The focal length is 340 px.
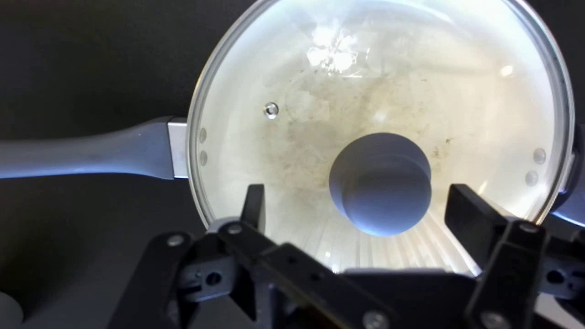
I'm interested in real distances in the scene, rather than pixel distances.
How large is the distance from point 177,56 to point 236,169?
0.358 ft

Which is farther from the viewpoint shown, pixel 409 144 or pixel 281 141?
pixel 281 141

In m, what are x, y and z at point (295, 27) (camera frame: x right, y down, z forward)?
(0.001, -0.102, 0.248)

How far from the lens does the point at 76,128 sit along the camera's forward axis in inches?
12.25

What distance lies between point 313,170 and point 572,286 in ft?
0.719

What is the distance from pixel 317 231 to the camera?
337mm

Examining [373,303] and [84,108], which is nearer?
[373,303]

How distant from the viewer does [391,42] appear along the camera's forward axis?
0.275 metres

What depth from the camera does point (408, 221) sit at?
0.194 m

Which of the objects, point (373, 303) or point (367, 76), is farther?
point (367, 76)

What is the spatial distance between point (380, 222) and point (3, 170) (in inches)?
9.88

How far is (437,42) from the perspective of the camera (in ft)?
0.893

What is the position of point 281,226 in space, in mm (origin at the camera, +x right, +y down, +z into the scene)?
(-13, 61, 334)

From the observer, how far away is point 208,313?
0.384 m

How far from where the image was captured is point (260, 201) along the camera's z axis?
138mm

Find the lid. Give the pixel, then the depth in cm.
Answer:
(297,145), 30.7 cm

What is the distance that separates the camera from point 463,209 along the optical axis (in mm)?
146

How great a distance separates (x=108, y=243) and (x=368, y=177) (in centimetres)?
29.9
